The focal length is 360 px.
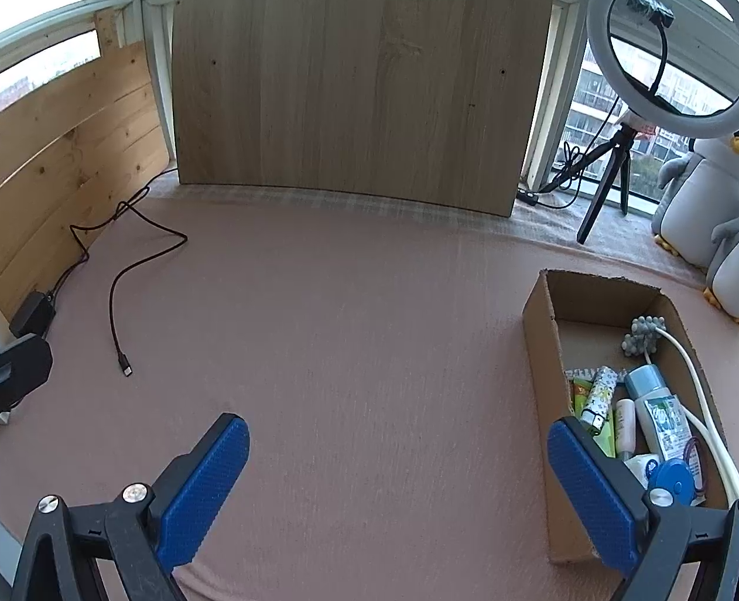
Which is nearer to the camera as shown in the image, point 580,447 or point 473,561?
point 580,447

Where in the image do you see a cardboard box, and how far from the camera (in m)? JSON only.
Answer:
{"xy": [541, 353], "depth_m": 0.290}

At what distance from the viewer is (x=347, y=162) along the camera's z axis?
1.632ft

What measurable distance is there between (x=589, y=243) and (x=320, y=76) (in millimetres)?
457

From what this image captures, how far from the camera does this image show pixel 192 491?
0.071m

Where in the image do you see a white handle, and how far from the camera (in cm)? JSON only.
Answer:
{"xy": [699, 395], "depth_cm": 21.4}

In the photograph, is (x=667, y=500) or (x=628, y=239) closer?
(x=667, y=500)

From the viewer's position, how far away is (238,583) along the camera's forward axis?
188 millimetres

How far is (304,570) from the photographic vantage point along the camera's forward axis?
0.201m

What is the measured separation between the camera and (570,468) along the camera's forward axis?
8.2 cm

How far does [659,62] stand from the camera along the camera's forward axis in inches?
13.45

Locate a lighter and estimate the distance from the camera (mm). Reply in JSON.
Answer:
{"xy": [600, 400], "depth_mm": 263}

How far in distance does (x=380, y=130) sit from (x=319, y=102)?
0.097 m

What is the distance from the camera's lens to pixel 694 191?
0.393 meters

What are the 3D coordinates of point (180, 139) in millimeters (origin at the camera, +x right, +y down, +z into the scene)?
(-328, -276, 514)

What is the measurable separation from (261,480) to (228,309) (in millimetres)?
186

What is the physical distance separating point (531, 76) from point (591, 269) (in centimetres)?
27.3

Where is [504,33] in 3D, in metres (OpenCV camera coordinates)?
(0.163, -0.343, 0.344)

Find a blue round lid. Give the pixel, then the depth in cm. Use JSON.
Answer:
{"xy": [671, 480], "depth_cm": 17.2}

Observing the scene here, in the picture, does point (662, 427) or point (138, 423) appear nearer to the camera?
point (662, 427)

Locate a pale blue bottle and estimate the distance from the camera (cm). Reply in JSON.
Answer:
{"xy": [650, 391], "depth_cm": 25.7}

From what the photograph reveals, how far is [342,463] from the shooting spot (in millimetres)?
260
